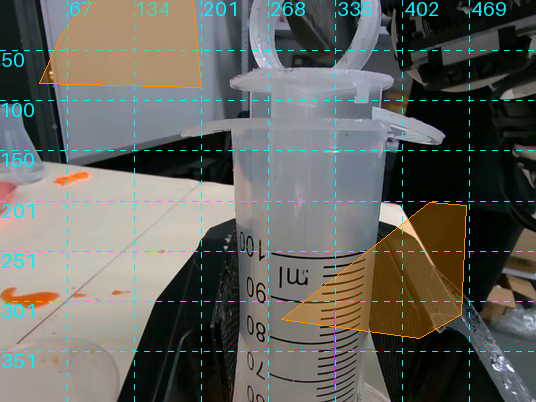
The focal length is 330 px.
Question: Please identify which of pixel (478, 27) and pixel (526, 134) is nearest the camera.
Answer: pixel (478, 27)

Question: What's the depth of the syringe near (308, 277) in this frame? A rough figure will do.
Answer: 72 millimeters

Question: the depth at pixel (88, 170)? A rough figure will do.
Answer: 689 millimeters

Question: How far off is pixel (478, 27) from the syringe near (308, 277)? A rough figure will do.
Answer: 119 millimeters

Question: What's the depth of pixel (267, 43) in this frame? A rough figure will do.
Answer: 79 millimeters

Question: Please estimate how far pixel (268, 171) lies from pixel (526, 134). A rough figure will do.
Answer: 277 millimeters

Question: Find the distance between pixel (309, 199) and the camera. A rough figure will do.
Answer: 69 millimeters

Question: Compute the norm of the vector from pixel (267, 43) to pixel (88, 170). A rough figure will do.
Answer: 716 millimeters

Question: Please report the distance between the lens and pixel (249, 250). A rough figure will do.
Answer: 77 millimeters

